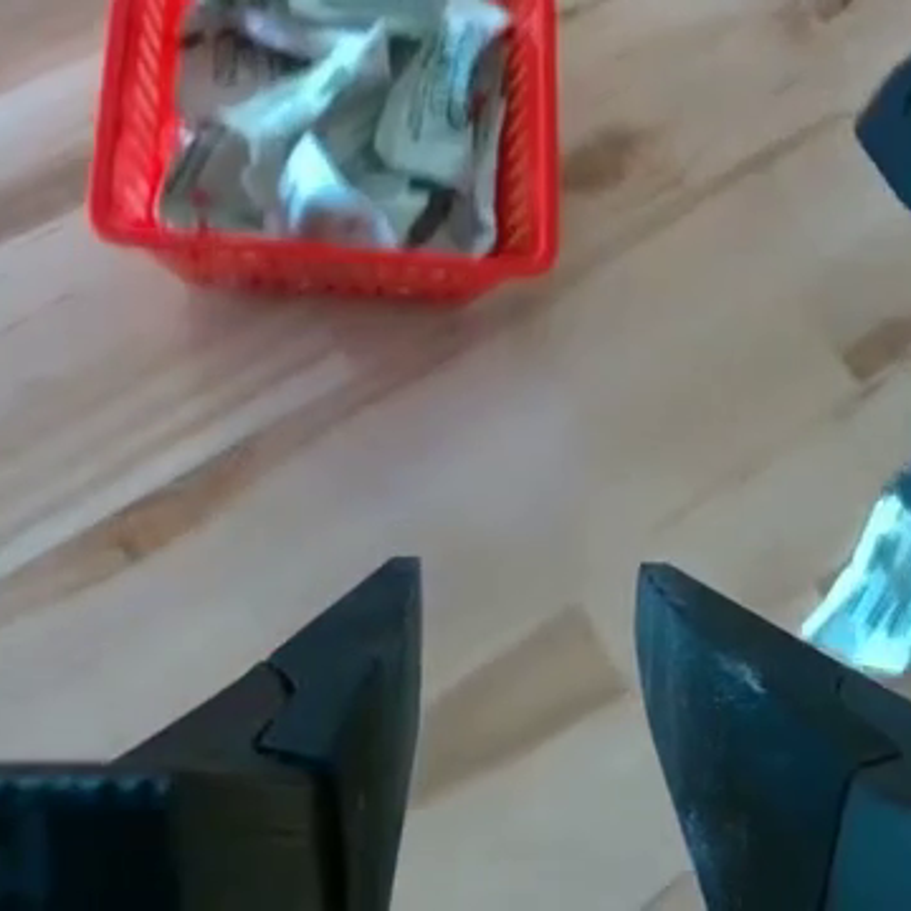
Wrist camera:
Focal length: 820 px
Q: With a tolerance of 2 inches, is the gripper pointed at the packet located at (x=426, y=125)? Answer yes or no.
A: No.
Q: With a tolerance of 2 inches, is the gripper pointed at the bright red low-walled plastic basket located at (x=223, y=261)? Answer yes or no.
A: No.
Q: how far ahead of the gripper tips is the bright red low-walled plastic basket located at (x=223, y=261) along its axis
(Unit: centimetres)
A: Approximately 12.2 centimetres.
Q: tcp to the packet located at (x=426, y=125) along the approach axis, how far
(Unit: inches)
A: 5.8 inches along the approach axis.
